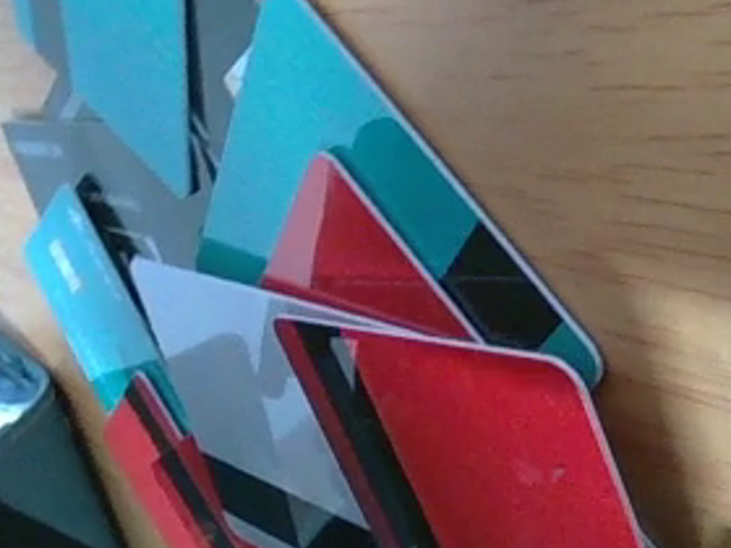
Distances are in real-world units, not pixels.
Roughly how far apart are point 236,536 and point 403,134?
0.368ft

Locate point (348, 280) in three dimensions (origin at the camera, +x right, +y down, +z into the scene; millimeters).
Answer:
(-2, 1, 121)

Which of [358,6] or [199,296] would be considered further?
[199,296]

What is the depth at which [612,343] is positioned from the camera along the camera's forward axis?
0.092 metres

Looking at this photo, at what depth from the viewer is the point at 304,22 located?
0.354 feet

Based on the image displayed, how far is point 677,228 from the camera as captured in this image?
0.080m

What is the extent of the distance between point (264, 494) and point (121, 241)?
2.01 inches

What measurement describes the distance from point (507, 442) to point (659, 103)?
0.148 ft

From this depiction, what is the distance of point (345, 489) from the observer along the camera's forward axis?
144mm

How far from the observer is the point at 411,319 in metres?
0.114

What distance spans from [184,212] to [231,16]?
41mm

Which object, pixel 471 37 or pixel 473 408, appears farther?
pixel 473 408

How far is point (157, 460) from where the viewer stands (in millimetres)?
212

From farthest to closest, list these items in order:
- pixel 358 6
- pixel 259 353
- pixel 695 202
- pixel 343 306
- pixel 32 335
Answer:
pixel 32 335 > pixel 259 353 > pixel 343 306 > pixel 358 6 > pixel 695 202

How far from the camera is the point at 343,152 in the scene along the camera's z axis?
0.112 m

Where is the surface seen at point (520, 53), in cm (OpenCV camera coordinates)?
(1.3, -1.9, 8.6)

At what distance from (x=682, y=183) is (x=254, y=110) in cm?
6.0

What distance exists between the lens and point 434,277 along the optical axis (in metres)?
0.107

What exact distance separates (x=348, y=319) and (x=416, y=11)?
0.042 metres

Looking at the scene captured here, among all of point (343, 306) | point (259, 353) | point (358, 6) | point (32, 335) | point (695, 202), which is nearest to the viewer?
point (695, 202)

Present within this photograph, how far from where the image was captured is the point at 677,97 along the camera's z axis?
7.4 cm

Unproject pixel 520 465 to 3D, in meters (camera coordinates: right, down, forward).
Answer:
(0.017, 0.020, 0.108)

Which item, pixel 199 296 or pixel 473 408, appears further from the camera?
pixel 199 296
